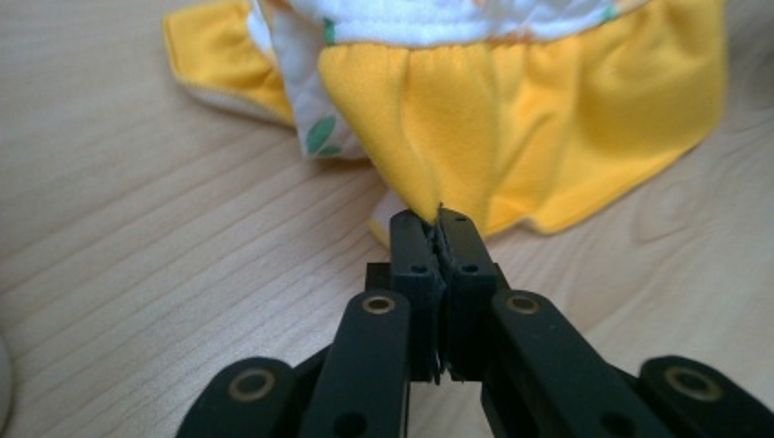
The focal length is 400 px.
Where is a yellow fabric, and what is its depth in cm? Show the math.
Location: (513, 132)
Endpoints: (522, 45), (548, 231)
Apparent size = √((548 − 522)² + (231 − 45)²) = 188 px
Actual size ≈ 6.8 cm
Depth = focal length × actual size ÷ apparent size = 400 × 6.8 ÷ 188 = 14.5 cm
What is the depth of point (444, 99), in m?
0.110
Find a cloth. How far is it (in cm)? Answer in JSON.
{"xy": [517, 104], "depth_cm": 14.4}
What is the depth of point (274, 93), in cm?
15.2
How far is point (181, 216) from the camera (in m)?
0.133
